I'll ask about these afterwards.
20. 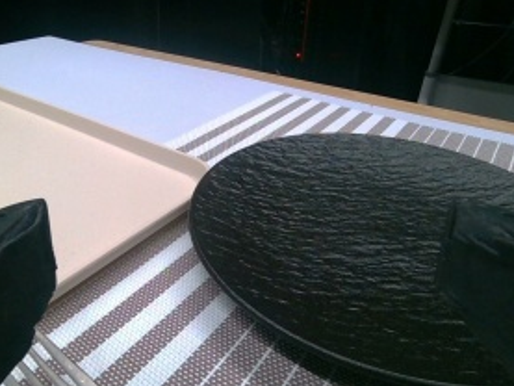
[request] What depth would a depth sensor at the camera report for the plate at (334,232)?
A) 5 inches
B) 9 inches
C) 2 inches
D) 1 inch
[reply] B)
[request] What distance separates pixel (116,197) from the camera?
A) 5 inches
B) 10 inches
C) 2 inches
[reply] B)
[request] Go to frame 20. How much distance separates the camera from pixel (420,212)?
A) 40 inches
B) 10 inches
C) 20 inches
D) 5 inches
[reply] B)
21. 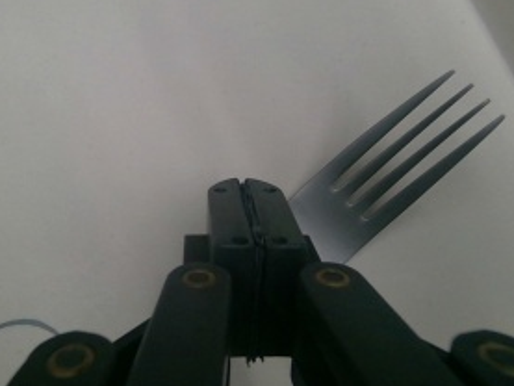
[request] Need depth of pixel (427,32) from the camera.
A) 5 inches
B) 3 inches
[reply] A)
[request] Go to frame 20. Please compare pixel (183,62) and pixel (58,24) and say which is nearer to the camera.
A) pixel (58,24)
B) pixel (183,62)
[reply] B)
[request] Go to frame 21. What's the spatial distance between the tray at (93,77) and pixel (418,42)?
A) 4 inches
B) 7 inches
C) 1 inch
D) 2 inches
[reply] A)
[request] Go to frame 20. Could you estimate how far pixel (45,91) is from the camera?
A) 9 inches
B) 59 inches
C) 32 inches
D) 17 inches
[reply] D)
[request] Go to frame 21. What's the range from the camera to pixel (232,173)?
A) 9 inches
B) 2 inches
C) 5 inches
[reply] C)
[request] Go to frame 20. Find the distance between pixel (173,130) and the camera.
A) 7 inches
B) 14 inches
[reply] B)
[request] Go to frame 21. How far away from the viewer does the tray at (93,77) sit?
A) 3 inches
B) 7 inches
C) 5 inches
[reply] C)
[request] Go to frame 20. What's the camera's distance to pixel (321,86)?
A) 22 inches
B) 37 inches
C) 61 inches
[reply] A)
